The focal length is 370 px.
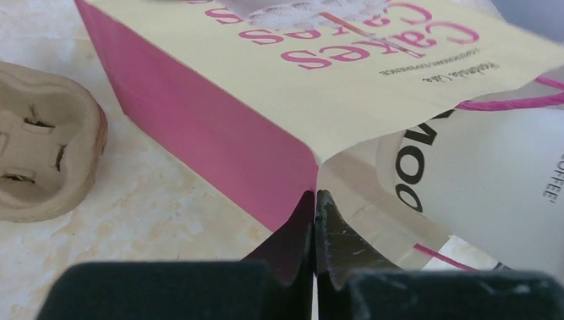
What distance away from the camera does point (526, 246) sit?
138 mm

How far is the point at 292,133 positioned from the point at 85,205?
0.892 ft

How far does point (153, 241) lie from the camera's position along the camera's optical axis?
33.9cm

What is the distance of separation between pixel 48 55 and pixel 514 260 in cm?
40.2

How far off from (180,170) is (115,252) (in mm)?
89

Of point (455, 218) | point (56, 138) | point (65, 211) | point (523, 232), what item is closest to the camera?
point (523, 232)

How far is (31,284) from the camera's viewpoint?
309 millimetres

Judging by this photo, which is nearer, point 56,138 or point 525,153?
point 525,153

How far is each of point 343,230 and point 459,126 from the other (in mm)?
95

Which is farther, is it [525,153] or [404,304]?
[525,153]

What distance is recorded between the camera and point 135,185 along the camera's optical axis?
1.138ft

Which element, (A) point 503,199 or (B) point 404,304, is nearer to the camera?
(B) point 404,304

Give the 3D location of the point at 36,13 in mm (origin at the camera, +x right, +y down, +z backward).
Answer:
(-231, -138, -362)

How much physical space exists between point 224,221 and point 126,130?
125 millimetres

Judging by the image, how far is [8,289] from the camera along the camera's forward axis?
0.30 meters

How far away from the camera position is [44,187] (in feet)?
0.98

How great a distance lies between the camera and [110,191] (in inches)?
13.41

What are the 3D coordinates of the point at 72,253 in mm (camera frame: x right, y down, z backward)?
(-174, 78, -321)

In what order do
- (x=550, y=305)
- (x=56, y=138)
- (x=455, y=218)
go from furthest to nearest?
1. (x=56, y=138)
2. (x=455, y=218)
3. (x=550, y=305)

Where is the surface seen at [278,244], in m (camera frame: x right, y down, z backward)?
(-0.001, 0.021, -0.091)

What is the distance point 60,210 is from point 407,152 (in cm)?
24.0

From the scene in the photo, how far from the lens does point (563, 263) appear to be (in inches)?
4.86

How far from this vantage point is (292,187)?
149 mm
